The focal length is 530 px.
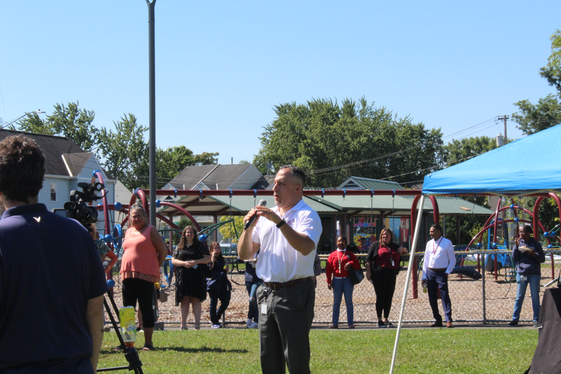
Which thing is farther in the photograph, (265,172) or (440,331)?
(265,172)

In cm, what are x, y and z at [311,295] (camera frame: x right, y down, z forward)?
(23, 82, 401)

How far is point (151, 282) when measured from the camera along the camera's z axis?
6.88 meters

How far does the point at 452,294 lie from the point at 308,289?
478 inches

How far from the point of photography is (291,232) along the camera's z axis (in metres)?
3.74

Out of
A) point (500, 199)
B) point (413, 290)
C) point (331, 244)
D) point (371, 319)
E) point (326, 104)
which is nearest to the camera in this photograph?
point (371, 319)

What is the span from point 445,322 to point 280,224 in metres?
7.44

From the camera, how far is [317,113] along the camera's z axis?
69312mm

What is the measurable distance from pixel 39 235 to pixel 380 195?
24369 mm

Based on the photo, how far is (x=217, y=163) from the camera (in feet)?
223

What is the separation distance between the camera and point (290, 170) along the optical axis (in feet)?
13.6

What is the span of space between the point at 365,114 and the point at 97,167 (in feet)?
119

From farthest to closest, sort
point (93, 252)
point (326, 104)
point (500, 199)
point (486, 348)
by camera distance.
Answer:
point (326, 104), point (500, 199), point (486, 348), point (93, 252)

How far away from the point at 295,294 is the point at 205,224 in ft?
175

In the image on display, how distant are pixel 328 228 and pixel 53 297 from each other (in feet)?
108

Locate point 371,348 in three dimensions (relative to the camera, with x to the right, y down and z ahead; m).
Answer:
(1.23, 2.18, 7.18)

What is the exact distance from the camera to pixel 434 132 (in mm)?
69312

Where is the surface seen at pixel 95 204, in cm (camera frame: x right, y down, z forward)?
(-1318, 125, 3803)

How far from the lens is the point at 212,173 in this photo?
210ft

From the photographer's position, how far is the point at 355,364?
20.6 feet

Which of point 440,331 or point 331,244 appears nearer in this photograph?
point 440,331

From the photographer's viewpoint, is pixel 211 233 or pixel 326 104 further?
pixel 326 104

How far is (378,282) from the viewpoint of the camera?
9.90 metres
